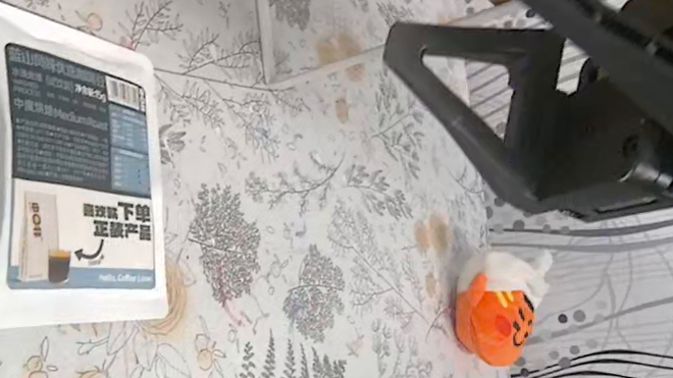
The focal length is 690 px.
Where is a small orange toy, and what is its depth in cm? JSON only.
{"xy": [503, 284], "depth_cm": 60.0}
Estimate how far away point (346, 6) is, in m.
0.569
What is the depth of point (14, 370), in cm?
26.7
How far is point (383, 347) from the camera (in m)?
0.509
